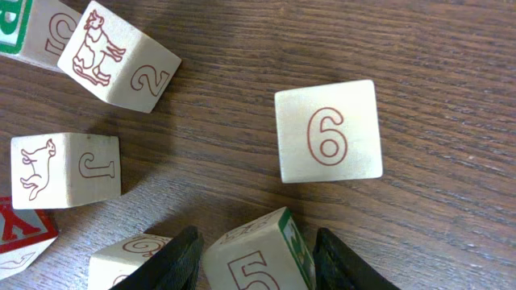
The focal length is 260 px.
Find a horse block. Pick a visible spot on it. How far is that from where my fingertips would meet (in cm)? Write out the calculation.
Where the fingertips would meet: at (255, 240), depth ≈ 9.5 cm
Horse block: at (117, 61), depth ≈ 9.9 cm
Ahead = object depth - fingertip depth = 9.9 - 9.5 = 0.4 cm
Right of the fingertips ≈ -5.2 cm
Down from the fingertips ≈ -6.6 cm
Total distance = √(ahead² + right² + down²) = √(0.4² + (-5.2)² + (-6.6)²) = 8.4 cm
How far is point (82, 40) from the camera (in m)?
0.102
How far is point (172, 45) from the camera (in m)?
0.128
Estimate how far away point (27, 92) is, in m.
0.148
